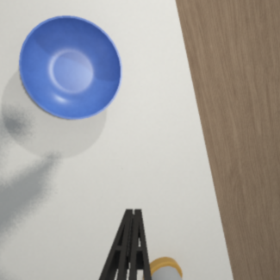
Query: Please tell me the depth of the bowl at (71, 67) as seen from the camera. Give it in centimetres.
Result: It's about 42 centimetres away.
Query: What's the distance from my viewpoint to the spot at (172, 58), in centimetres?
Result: About 47 centimetres from the camera.
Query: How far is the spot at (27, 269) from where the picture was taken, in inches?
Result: The depth is 18 inches.
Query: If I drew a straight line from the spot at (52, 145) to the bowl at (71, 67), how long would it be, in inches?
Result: About 5 inches, straight-line.
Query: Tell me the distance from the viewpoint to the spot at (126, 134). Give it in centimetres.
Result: I'd estimate 47 centimetres.
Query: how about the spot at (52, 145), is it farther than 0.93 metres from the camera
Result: no
